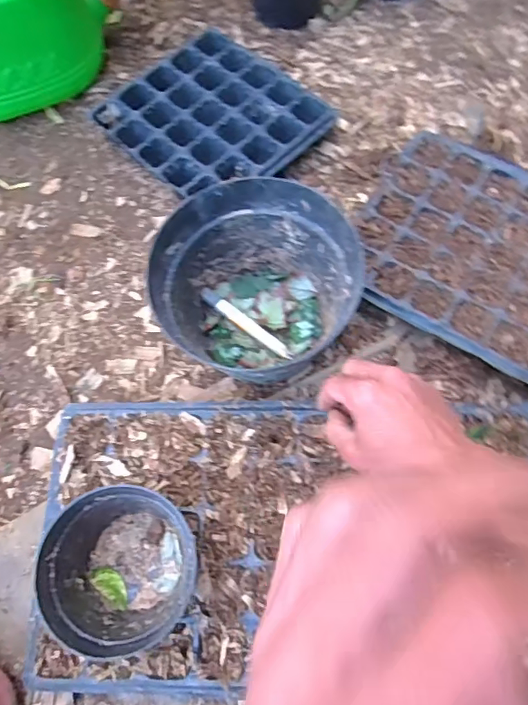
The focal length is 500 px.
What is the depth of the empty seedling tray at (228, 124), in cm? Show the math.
Edge pixels: (152, 173), (277, 68)
True size across the line of sight ≈ 24.7 cm
Size in the image = √((277 − 152)² + (173 − 68)²) = 163 px
Depth = focal length × true size / size in the image = 500 × 24.7 / 163 = 75.8 cm
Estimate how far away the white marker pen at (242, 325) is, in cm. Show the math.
Edge pixels: (202, 290), (291, 359)
True size across the line of sight ≈ 14.0 cm
Size in the image = √((291 − 202)² + (359 − 290)²) = 113 px
Depth = focal length × true size / size in the image = 500 × 14.0 / 113 = 61.9 cm
